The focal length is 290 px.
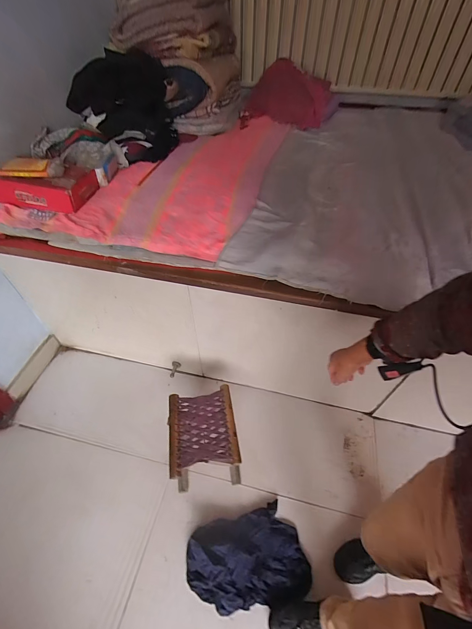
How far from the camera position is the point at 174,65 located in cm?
146.6

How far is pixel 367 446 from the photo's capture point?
4.037ft

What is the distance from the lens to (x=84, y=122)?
1429mm

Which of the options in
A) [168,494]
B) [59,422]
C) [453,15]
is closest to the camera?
[168,494]

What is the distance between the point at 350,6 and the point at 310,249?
1902mm

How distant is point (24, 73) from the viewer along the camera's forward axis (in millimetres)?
1185

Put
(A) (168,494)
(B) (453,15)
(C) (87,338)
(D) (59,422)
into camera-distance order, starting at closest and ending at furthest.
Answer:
(A) (168,494)
(D) (59,422)
(C) (87,338)
(B) (453,15)

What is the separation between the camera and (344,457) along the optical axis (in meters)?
1.201

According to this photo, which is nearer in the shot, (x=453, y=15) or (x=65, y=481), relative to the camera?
(x=65, y=481)

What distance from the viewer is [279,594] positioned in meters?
0.930

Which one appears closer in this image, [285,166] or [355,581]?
[355,581]

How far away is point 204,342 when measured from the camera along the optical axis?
1.253 metres

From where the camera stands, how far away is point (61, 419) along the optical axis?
131.7 cm

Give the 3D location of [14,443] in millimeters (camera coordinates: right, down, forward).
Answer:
(-933, 539, 1255)

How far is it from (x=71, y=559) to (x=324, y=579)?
0.857 meters

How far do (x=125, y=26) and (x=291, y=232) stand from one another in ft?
5.006

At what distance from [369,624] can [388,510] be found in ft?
0.619

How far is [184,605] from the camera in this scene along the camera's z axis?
0.915 m

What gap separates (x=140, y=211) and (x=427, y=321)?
95.4cm

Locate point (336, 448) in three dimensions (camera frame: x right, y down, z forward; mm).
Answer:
(416, 553, 1230)

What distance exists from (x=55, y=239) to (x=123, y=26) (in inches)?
52.28

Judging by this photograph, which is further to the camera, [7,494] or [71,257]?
[7,494]

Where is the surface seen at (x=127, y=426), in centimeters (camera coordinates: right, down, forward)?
(-47.8, 49.3, 131.4)
